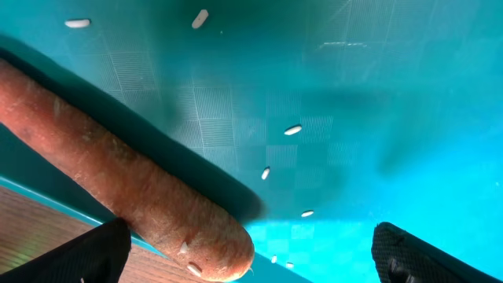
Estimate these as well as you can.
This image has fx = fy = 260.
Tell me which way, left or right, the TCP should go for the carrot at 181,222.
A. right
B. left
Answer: B
